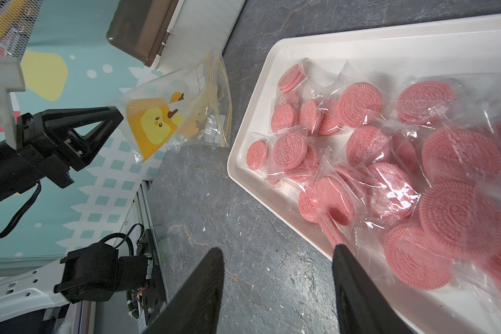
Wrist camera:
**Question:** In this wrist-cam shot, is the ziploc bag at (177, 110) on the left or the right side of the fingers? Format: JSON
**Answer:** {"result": "left"}

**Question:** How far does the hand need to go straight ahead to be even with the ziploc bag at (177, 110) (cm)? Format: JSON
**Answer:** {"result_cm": 30.4}

